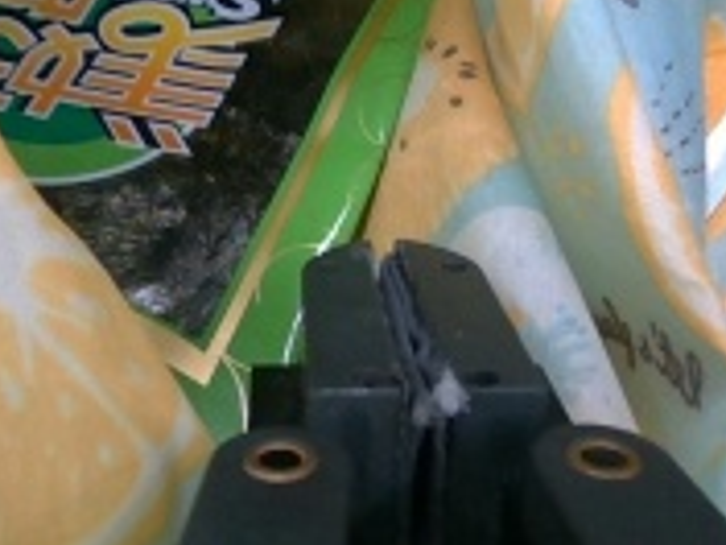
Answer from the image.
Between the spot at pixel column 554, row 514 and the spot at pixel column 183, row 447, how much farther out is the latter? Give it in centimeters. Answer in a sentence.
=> The spot at pixel column 183, row 447 is 3.6 centimeters farther back.
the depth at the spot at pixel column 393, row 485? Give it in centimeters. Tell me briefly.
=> Maybe 8.1 centimeters.
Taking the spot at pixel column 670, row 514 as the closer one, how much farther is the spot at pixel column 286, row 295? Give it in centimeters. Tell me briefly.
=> By about 7.3 centimeters.
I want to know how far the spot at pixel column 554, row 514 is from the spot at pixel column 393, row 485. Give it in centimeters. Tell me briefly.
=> Approximately 1.8 centimeters.
